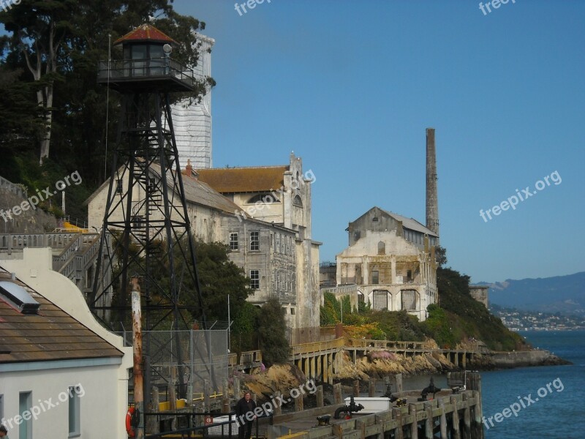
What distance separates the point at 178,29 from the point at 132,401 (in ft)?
133

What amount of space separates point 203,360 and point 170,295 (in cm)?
991

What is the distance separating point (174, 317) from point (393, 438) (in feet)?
29.3

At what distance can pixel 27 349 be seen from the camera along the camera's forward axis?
2072 centimetres

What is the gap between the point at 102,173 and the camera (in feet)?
228

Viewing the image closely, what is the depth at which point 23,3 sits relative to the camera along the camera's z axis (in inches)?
2562

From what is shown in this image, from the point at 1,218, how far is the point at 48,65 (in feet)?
68.4

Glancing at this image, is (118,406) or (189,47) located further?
(189,47)

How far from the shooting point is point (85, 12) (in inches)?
2699

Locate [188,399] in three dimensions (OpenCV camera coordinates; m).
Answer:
(-3.33, 5.73, 33.72)

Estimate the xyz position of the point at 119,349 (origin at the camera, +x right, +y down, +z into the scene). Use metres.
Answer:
(-3.85, 2.89, 23.48)

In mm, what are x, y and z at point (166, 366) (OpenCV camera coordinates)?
(-4181, 4859, 35000)

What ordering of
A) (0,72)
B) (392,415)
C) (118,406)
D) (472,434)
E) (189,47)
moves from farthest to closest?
(189,47), (0,72), (472,434), (392,415), (118,406)

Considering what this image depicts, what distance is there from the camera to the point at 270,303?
63500 millimetres

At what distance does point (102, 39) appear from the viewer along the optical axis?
66.3 m

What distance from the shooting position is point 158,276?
53656mm

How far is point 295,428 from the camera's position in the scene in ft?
102

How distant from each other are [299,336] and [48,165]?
70.6 ft

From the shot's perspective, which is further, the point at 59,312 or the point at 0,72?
the point at 0,72

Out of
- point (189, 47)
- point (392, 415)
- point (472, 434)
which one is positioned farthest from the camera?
point (189, 47)

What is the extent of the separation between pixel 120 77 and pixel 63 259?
8.72 meters

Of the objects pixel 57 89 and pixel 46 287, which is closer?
pixel 46 287

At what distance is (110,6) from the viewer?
68062mm
